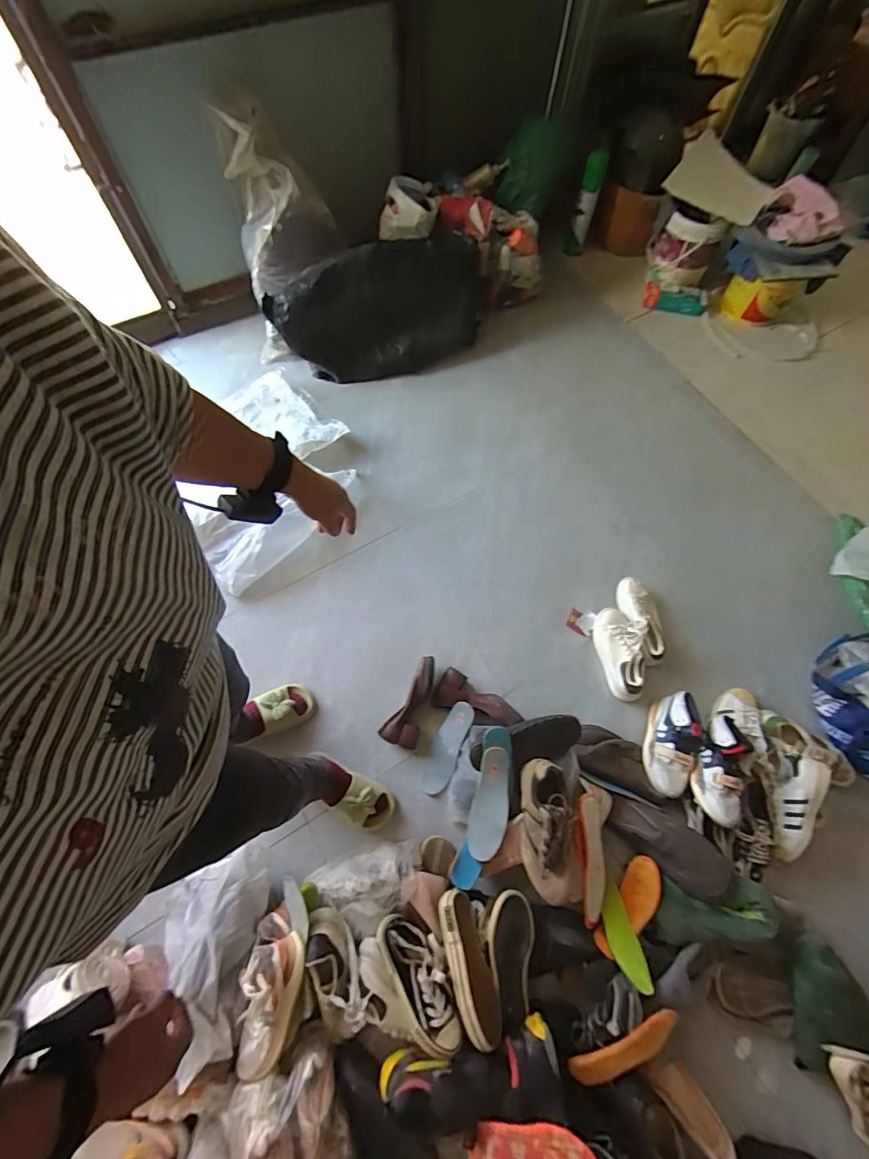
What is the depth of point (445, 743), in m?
1.16
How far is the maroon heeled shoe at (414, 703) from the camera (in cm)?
119.5
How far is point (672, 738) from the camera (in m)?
1.10
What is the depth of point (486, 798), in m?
1.02
